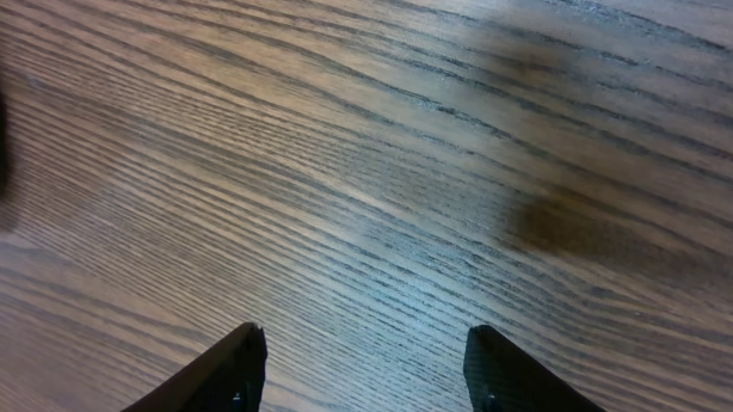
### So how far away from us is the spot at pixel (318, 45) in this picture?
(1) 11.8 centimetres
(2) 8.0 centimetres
(1) 11.8 centimetres

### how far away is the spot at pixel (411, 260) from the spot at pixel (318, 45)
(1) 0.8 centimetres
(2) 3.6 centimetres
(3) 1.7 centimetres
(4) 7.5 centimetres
(4) 7.5 centimetres

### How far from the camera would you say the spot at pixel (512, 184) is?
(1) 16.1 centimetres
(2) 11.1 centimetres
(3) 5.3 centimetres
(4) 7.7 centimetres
(2) 11.1 centimetres

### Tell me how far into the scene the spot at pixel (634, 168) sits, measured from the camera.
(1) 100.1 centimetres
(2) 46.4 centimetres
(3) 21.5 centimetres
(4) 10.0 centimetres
(4) 10.0 centimetres

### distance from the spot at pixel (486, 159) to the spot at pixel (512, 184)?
1.0 centimetres

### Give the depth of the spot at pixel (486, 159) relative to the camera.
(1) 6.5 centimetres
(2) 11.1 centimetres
(2) 11.1 centimetres

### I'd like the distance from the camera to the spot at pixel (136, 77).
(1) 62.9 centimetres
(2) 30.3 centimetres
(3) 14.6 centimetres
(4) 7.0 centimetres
(3) 14.6 centimetres

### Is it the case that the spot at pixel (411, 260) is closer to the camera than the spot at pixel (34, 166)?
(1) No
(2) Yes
(2) Yes

